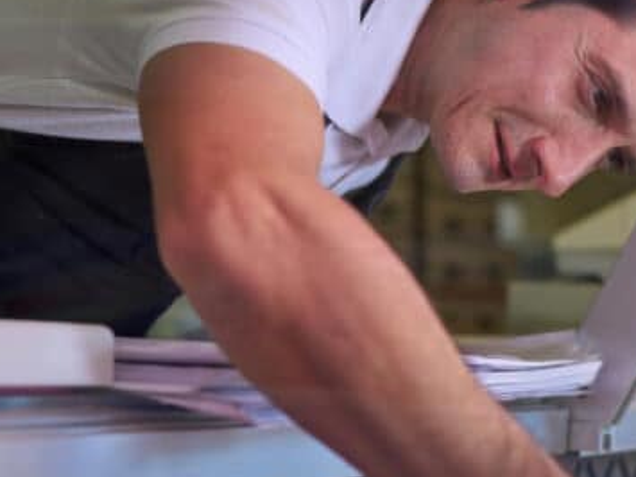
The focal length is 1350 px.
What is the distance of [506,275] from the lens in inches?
88.0

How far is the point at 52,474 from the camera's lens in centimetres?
100

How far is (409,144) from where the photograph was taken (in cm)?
151

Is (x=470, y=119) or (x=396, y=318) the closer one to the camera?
(x=396, y=318)

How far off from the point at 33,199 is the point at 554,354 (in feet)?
2.01

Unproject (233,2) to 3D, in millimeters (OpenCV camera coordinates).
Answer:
(-63, -180, 1038)

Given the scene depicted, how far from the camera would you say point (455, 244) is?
118 inches

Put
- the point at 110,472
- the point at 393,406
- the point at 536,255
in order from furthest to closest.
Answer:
the point at 536,255 > the point at 110,472 > the point at 393,406

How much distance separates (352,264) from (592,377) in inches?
31.6

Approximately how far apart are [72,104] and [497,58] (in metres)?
0.43

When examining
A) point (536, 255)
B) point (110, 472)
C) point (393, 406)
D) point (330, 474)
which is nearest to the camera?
point (393, 406)

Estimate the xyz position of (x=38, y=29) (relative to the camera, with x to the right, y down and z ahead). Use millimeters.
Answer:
(-283, -213, 1406)

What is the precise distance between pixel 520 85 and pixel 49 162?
0.50 metres

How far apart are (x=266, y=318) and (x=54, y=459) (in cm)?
22

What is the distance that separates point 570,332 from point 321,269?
89 centimetres

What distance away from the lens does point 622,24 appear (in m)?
1.33

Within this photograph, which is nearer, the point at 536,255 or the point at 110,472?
the point at 110,472

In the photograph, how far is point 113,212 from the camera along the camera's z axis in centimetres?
141

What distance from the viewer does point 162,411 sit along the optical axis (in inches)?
43.6

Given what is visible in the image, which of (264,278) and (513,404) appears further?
(513,404)

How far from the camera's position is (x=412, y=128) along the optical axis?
1.46 meters

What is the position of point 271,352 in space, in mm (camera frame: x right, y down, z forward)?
(-29, 74, 889)

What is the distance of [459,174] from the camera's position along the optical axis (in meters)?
1.44
